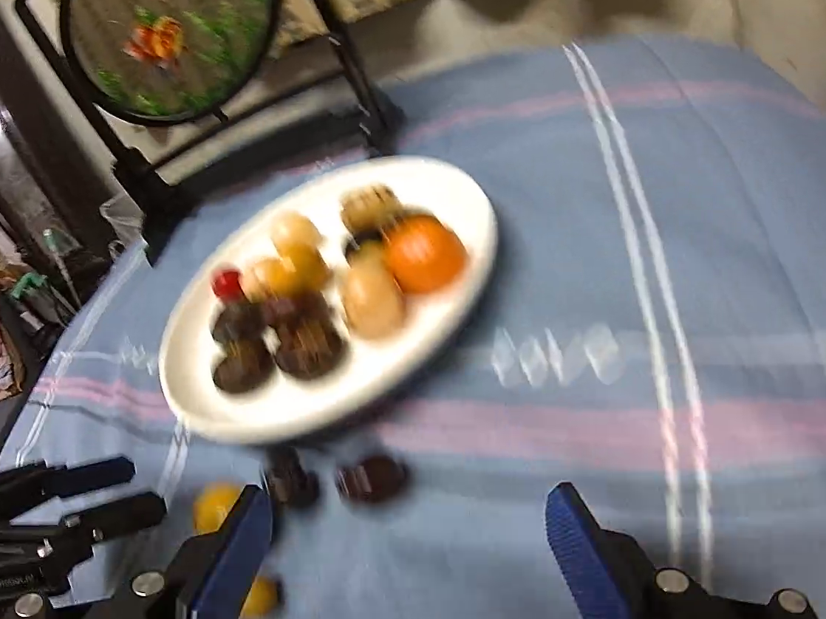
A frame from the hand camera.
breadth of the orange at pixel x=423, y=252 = 0.043m
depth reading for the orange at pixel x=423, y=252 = 0.249m
